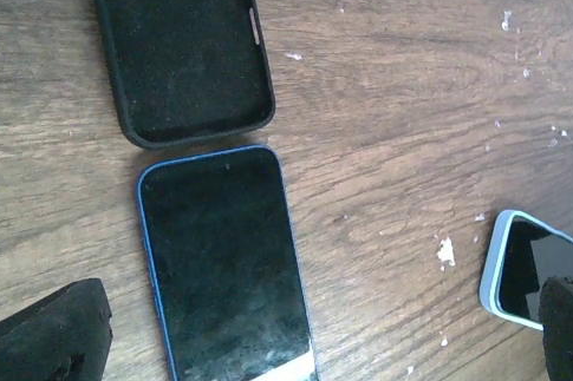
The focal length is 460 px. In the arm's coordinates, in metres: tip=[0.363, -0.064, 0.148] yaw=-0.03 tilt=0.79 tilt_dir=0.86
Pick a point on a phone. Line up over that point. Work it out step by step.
Phone: pixel (219, 242)
Going straight down, the gripper lands at: (164, 257)
Offset right in the image: about 0.025 m
Offset up in the image: about 0.005 m
Image right, in the arm's axes = (cos(yaw), sin(yaw)) = (cos(-0.03), sin(-0.03)) = (1.000, -0.030)
Image up, in the arm's axes = (-sin(yaw), cos(yaw)) = (0.030, 1.000)
Move = offset right * image right + offset up * image up = 0.025 * (1.000, -0.030) + 0.005 * (0.030, 1.000) = (0.025, 0.004) m
New position = tip + move = (0.363, -0.064) + (0.025, 0.004) = (0.388, -0.060) m
Length of the move = sqrt(0.025^2 + 0.004^2) = 0.025 m
Lined up before the move (within 0.02 m)? 0.025 >= 0.02, so no
